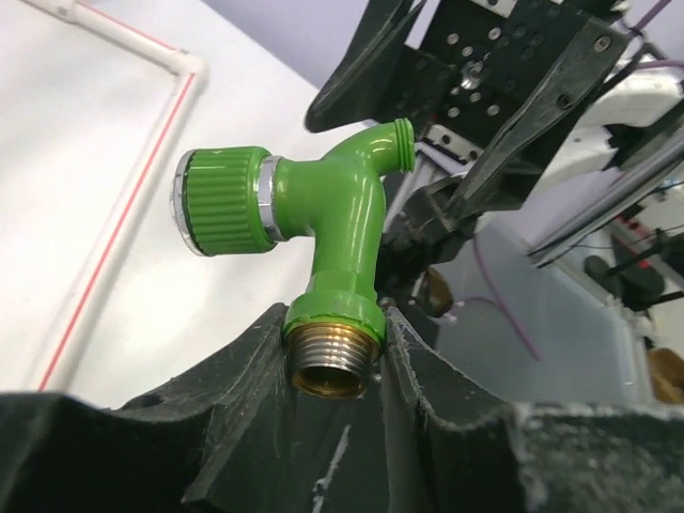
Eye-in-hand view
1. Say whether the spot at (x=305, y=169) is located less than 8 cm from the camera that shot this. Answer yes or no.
No
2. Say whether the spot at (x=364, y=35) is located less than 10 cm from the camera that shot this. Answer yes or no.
No
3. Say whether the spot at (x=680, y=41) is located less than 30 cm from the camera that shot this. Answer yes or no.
No
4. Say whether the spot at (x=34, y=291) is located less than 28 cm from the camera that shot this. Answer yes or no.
No
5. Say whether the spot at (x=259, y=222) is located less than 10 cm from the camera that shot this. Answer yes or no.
No
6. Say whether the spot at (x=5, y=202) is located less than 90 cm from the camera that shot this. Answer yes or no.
Yes
